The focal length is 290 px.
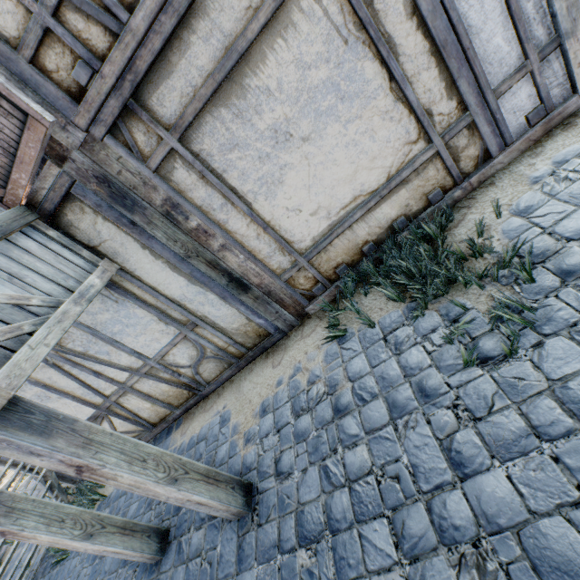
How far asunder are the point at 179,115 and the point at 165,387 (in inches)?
144

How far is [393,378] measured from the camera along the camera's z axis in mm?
2424

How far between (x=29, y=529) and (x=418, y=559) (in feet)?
10.4

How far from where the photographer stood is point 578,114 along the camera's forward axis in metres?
2.67

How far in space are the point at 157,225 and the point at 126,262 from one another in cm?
62

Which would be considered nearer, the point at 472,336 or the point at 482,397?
the point at 482,397

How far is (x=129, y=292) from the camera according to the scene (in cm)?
344

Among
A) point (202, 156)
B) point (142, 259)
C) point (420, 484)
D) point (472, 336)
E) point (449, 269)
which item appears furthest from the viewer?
point (142, 259)

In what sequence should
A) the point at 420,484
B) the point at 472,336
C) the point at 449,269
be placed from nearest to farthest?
the point at 420,484
the point at 472,336
the point at 449,269

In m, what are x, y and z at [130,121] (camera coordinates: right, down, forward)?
(-1.40, -1.47, 2.53)

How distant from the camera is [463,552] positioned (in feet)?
5.01

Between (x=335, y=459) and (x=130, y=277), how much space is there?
2821 millimetres

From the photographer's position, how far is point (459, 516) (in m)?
1.62

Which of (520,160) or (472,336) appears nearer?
(472,336)

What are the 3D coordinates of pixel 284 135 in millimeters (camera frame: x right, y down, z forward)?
(-54, -1429, 2682)

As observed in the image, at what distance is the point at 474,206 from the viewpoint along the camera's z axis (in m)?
2.92

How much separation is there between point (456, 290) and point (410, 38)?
2106mm

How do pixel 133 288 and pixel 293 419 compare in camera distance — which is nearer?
pixel 293 419

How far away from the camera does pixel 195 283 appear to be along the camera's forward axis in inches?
135

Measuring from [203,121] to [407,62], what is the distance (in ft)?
5.96

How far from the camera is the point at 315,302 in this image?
371cm

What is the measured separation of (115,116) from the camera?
2.46 meters

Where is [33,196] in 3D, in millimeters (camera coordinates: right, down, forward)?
(-2436, -889, 2750)
